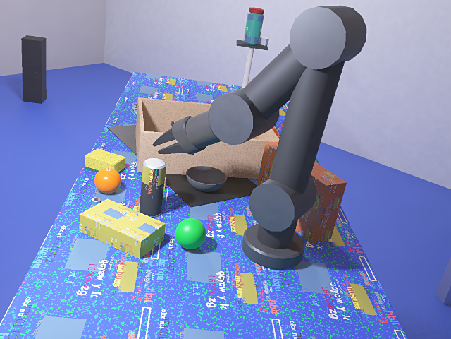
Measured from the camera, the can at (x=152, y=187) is 113.1 cm away.
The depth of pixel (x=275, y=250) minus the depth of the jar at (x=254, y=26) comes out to -73.6 cm.
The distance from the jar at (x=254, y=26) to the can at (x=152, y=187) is 91.2 cm.
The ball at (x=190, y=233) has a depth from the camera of 103.7 cm.
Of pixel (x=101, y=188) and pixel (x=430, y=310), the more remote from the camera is pixel (x=430, y=310).
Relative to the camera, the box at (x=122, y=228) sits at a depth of 102.8 cm.
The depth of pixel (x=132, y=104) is 184.1 cm.
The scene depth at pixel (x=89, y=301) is 88.2 cm.
